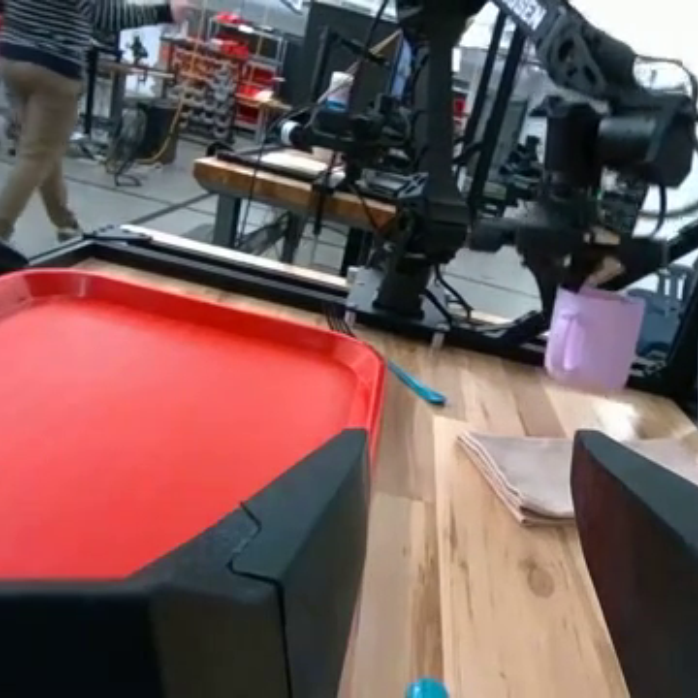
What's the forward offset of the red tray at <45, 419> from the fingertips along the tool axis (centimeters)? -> Looks like 27.4cm.
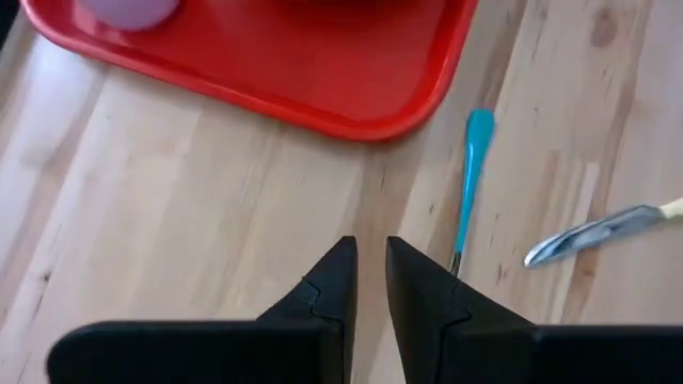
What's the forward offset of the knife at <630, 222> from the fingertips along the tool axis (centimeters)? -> Looks like 13.5cm.
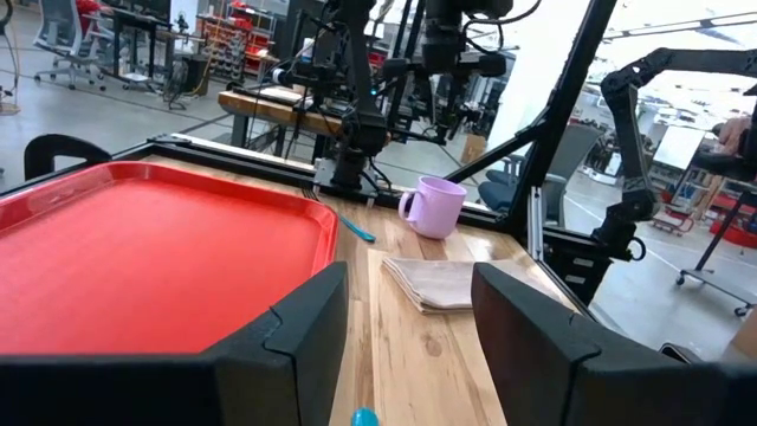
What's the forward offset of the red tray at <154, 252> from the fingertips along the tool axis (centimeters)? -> Looks like 28.3cm.
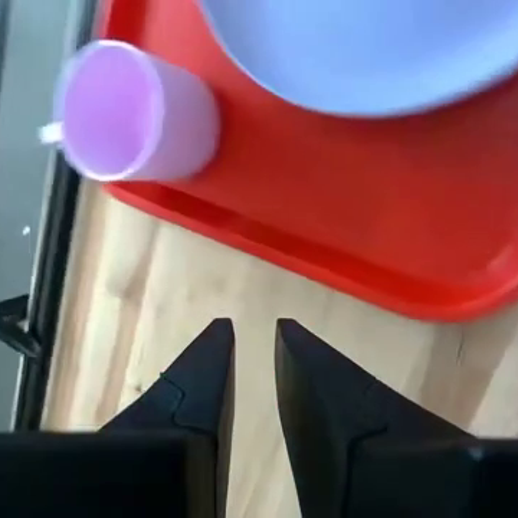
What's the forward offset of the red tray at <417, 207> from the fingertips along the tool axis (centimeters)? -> Looks like 19.2cm.
